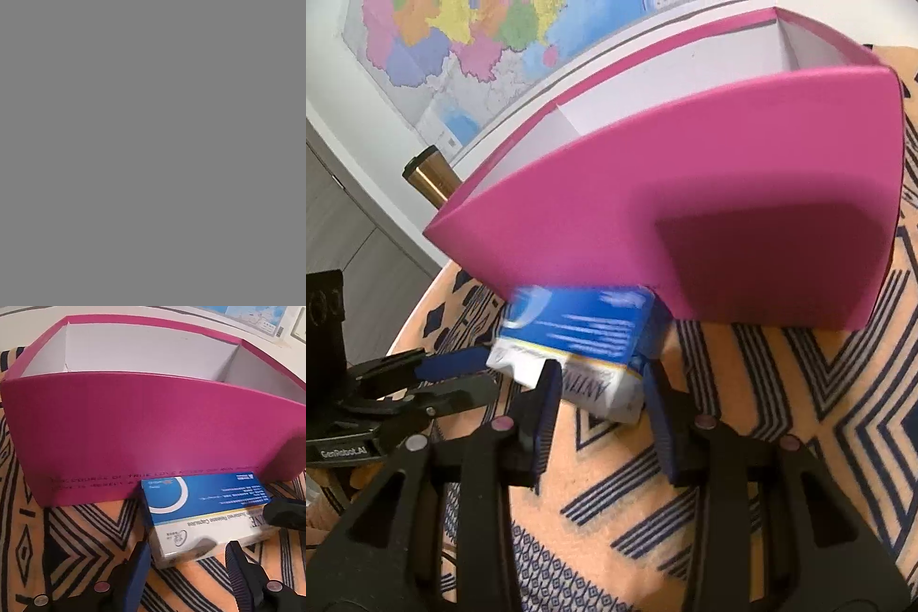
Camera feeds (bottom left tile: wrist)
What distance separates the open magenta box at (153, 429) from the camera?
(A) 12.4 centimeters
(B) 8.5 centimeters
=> (A)
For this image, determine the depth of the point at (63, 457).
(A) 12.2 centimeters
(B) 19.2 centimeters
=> (A)
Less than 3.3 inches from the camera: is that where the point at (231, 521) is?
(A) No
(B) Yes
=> (A)
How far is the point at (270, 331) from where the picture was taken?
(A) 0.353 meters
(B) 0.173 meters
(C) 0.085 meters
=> (A)
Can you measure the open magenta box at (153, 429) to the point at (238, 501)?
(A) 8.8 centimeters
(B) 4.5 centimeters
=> (A)
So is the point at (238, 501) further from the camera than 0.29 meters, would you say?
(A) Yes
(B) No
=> (B)
